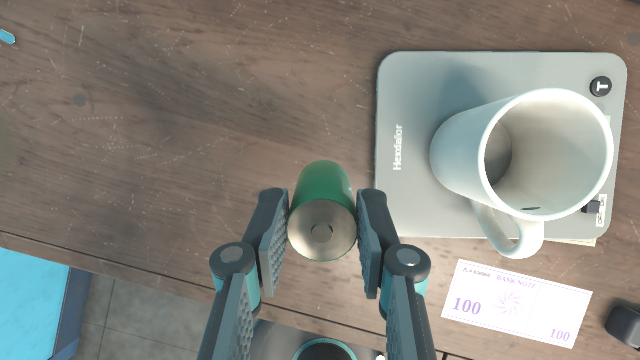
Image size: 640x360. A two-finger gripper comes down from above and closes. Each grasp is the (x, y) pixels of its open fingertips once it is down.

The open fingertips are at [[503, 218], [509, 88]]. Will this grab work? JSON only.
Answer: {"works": true}

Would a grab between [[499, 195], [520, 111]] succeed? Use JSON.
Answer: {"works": false, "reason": "too_narrow"}

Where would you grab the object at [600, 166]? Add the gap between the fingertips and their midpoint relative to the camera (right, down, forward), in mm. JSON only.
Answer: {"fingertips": [[507, 218], [520, 88]], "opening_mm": 90, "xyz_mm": [134, -17, 209]}

